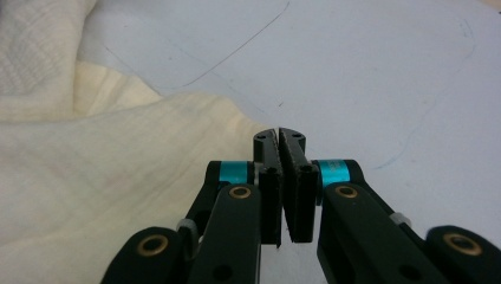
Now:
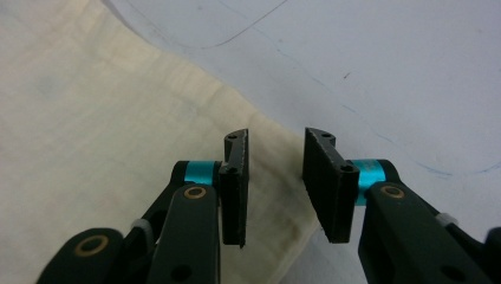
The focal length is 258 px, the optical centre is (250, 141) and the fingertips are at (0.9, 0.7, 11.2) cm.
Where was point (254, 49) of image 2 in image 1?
[212, 87]
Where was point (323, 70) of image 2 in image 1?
[263, 101]
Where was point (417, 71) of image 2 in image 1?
[332, 98]
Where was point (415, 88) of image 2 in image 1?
[331, 111]
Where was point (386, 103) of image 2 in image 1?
[310, 123]
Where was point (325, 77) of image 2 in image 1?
[265, 106]
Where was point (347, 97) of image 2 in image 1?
[282, 120]
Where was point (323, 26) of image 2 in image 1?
[263, 68]
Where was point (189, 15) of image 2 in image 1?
[162, 64]
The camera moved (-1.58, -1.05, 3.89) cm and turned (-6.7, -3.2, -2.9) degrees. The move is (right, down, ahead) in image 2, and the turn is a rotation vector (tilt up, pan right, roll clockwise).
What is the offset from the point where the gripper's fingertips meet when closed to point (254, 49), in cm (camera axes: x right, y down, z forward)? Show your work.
Match in image 1: (212, 87)
Lens distortion: small
Corrected for the turn = (212, 87) rotated by (6.7, 3.2, 2.9) degrees = (229, 53)
Disparity in x = 229 - 254 = -25 px
Pixels from centre = 229 - 250 = -21 px
Depth = (focal length × move right - pixels from centre × move ahead) / disparity = (258 × (-1.58) - (-21) × 3.89) / (-25) = (-407.64 - (-81.69)) / (-25) = -325.95 / (-25) = 13.0 cm
Right of the camera = (x - centre x) × depth / focal length = (254 - 250) × 13.0 / 258 = 0.2 cm
Down from the camera = (y - centre y) × depth / focal length = (49 - 141) × 13.0 / 258 = -4.6 cm
Offset = (right, down, depth) - fingertips = (0.2, -4.6, 13.0) - (0.9, 0.7, 11.2) = (-0.7, -5.3, 1.8) cm
Between the fingers? no
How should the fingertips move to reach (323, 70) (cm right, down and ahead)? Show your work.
Match in image 1: (263, 101)
Lens distortion: small
Corrected for the turn = (263, 101) rotated by (6.7, 3.2, 2.9) degrees = (281, 70)
Disparity in x = 281 - 323 = -42 px
Pixels from centre = 281 - 250 = 31 px
Depth = (focal length × move right - pixels from centre × move ahead) / disparity = (258 × (-1.58) - 31 × 3.89) / (-42) = (-407.64 - 120.59) / (-42) = -528.23 / (-42) = 12.6 cm
Right of the camera = (x - centre x) × depth / focal length = (323 - 250) × 12.6 / 258 = 3.6 cm
Down from the camera = (y - centre y) × depth / focal length = (70 - 141) × 12.6 / 258 = -3.5 cm
Offset = (right, down, depth) - fingertips = (3.6, -3.5, 12.6) - (0.9, 0.7, 11.2) = (2.7, -4.2, 1.4) cm
Between the fingers? no
